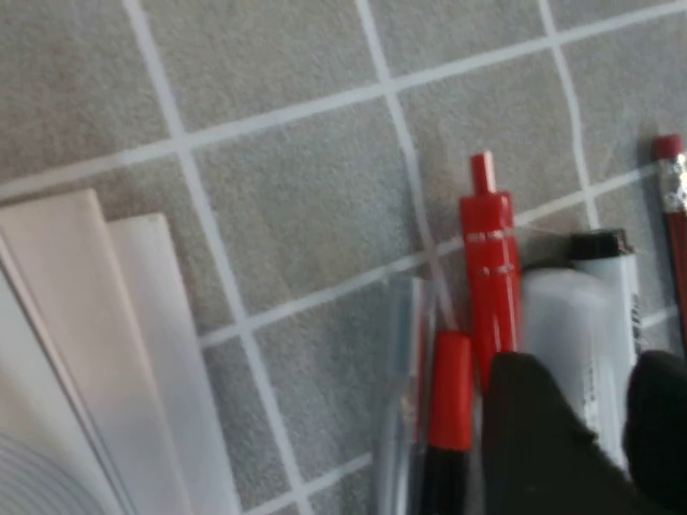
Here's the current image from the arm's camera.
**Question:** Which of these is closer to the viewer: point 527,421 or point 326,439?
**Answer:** point 527,421

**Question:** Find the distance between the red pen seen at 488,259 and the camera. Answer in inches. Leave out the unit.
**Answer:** 5.4

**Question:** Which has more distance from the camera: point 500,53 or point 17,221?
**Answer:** point 500,53

